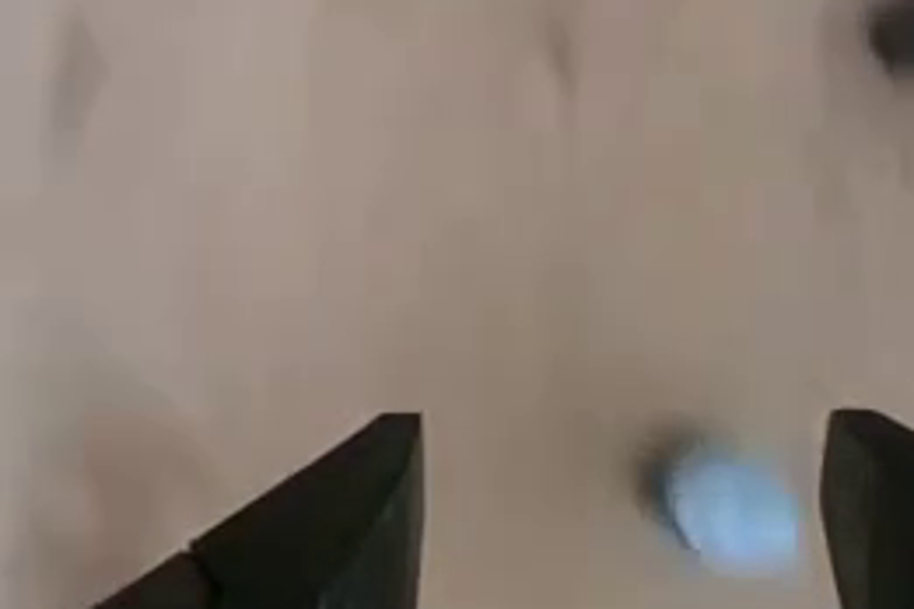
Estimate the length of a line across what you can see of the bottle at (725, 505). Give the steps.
True size ≈ 1.9 cm
Edge pixels: (684, 547), (768, 463)
Size in the image = sqrt((768 - 684)^2 + (547 - 463)^2) = 119 px
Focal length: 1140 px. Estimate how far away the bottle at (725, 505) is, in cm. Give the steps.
Distance from the camera = focal length * true size / size in the image = 1140 * 1.9 / 119 = 18.2 cm
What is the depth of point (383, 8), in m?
0.209
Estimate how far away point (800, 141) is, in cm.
21.9
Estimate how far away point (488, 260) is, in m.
0.210
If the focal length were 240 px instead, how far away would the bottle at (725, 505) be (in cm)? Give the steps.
Distance from the camera = focal length * true size / size in the image = 240 * 1.9 / 119 = 3.8 cm
